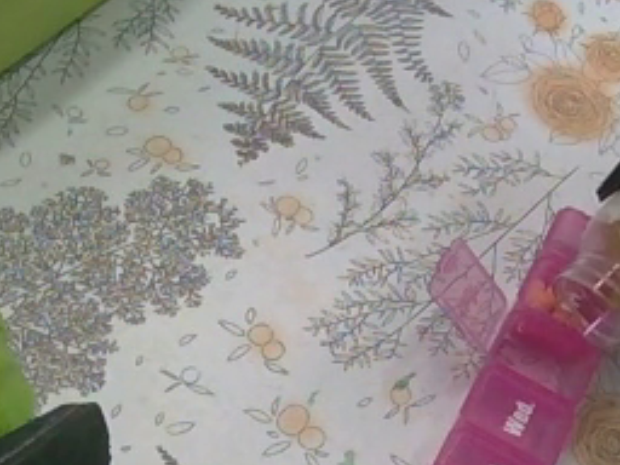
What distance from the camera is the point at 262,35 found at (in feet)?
1.47

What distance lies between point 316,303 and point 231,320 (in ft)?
0.11

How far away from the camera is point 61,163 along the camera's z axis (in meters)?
0.40

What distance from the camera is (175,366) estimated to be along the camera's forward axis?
1.168ft

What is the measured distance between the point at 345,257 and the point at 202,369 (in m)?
0.08

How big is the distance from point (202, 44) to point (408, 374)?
0.588 feet

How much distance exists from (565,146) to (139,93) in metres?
0.19

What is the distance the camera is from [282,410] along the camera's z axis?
0.35m

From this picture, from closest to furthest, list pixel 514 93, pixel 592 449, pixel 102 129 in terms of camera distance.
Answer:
pixel 592 449
pixel 102 129
pixel 514 93

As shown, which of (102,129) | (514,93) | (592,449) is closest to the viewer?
(592,449)

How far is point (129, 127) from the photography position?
412mm

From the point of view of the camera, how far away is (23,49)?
408mm

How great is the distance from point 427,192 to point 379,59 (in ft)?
0.25

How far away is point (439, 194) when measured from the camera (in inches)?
16.33

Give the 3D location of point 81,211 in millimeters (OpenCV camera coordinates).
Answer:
(-90, -7, 386)

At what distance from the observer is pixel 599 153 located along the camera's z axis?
0.44 meters

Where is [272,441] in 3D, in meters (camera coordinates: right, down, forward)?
(-0.013, 0.077, 0.345)

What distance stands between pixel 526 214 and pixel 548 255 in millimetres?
38

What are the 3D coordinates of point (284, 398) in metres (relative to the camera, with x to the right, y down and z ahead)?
(-0.009, 0.062, 0.355)

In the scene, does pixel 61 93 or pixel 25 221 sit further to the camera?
pixel 61 93

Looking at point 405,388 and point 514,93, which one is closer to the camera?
point 405,388

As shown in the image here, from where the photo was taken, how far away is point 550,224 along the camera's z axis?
394 mm
